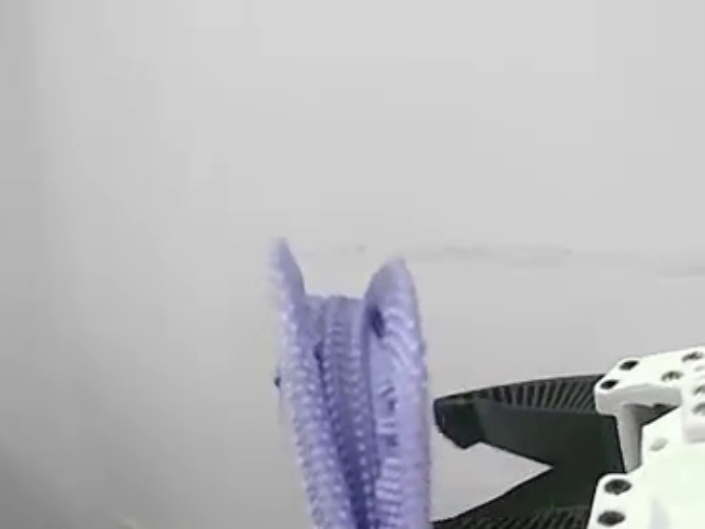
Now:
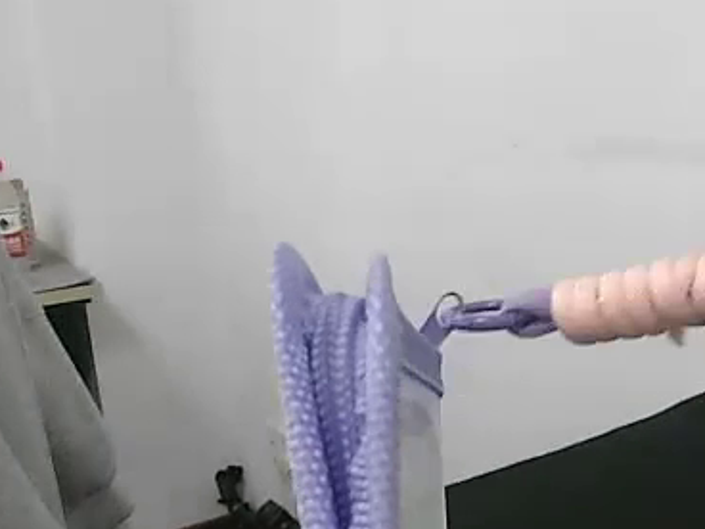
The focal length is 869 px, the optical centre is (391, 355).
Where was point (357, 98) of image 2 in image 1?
[210, 204]
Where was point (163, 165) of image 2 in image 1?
[10, 267]
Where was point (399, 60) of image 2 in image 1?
[249, 170]
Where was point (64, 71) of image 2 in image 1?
out of view
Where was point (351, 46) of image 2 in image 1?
[203, 157]
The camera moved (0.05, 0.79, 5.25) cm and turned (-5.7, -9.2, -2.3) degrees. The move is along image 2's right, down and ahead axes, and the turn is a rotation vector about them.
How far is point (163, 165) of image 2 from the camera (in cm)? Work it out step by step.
Match in image 1: (10, 267)
Lens distortion: small
Corrected for the turn = (10, 267) rotated by (5.7, 9.2, 2.3) degrees = (168, 174)
Disparity in y = 174 - 165 = 9 px, too small to triangulate
Depth ≈ 186.2 cm
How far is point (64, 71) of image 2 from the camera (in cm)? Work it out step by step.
Match in image 1: out of view, so can't triangulate
Depth ≈ 181.6 cm
